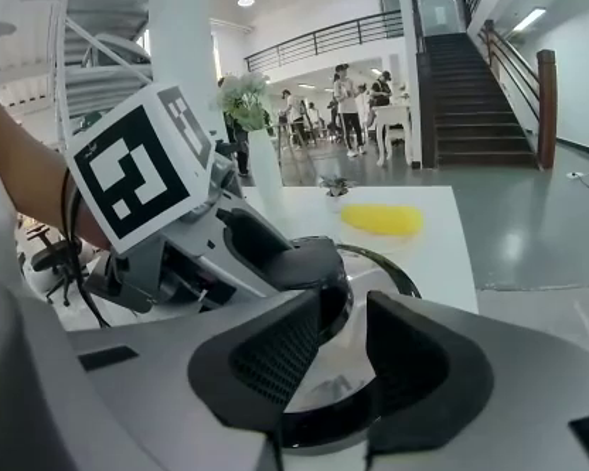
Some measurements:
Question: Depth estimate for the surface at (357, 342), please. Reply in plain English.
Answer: Somewhere near 0.21 metres.

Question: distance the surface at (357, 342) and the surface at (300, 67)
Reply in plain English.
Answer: 7.50 metres

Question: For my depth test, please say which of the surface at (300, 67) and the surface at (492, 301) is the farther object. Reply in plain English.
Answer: The more distant is the surface at (300, 67).

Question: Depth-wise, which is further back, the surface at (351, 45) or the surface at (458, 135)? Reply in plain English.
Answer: the surface at (351, 45)

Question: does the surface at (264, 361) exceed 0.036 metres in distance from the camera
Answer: Yep

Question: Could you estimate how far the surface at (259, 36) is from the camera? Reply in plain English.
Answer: Approximately 5.37 metres.

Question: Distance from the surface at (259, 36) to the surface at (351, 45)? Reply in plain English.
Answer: Estimated: 3.27 metres.

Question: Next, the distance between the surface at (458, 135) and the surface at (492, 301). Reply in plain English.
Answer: They're about 2.31 metres apart.

